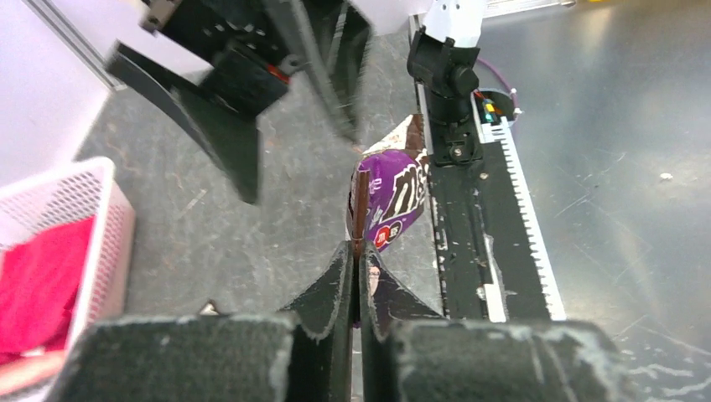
For this image, determine the depth of the purple candy bag at (396, 194).

About 6.0 in.

Distance of point (243, 46) from the lens?

About 9.2 in.

How much distance separates the camera from point (37, 283)?

About 19.9 in.

